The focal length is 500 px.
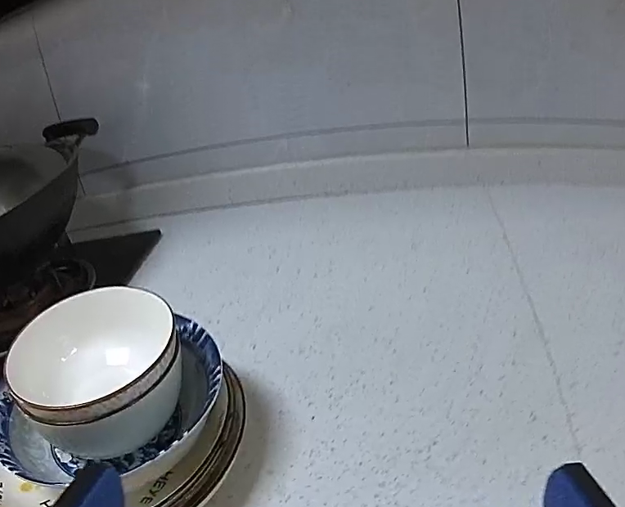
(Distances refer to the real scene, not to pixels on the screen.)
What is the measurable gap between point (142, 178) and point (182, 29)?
9.70 inches

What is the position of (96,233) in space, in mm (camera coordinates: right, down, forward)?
(-347, -40, 761)

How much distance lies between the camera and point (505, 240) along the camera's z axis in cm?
53.5

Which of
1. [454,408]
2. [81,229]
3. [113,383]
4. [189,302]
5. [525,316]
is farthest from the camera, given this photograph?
[81,229]

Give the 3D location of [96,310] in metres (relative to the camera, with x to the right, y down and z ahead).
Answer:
(-0.153, 0.037, 0.330)

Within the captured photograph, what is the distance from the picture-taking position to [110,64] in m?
0.666

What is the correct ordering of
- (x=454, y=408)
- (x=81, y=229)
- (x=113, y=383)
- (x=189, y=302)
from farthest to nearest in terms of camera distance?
(x=81, y=229), (x=189, y=302), (x=454, y=408), (x=113, y=383)

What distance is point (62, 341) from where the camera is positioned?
0.310m

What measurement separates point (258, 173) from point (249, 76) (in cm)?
14.2

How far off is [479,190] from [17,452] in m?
0.606

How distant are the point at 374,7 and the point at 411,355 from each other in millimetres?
443

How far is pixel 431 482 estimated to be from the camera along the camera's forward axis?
0.293 m

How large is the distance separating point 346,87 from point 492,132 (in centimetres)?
20.8

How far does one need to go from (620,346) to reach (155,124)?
661 mm

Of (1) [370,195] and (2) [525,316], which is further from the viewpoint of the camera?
(1) [370,195]

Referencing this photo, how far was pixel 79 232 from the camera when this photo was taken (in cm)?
78.3

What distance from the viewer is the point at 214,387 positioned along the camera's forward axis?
1.015 feet

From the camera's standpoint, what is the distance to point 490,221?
0.574m

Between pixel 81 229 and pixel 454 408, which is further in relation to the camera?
pixel 81 229

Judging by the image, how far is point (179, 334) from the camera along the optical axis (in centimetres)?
34.6

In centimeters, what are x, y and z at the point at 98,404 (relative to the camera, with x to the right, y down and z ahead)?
(-12.3, 8.3, 26.0)

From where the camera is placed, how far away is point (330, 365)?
1.337ft

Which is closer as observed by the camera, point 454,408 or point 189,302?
point 454,408
